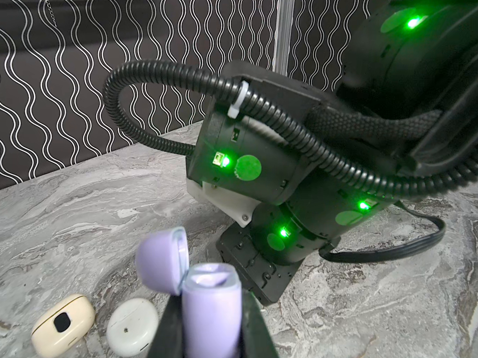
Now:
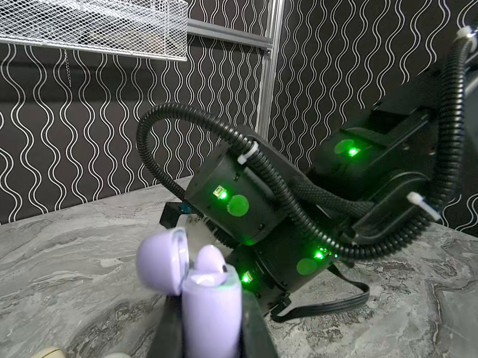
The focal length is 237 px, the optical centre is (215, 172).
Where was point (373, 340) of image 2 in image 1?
[398, 281]
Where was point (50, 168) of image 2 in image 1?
[58, 122]
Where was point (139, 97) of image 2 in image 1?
[138, 35]
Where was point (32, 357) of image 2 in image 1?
[60, 303]
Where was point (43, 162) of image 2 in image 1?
[49, 116]
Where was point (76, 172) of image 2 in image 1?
[85, 125]
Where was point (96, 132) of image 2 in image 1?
[97, 79]
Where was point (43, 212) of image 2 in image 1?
[60, 167]
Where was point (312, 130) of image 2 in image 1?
[339, 55]
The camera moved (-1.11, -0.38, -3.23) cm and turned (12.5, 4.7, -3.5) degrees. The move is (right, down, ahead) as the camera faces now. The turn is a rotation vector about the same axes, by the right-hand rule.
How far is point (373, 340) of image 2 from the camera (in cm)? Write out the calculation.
Same point in image 1: (398, 281)
Lens distortion: small, but non-square pixels can throw off triangulation
Depth by eye: about 29.3 cm
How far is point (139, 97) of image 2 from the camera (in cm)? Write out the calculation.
Same point in image 1: (138, 35)
Lens distortion: small, but non-square pixels can throw off triangulation
Depth by eye: about 61.8 cm
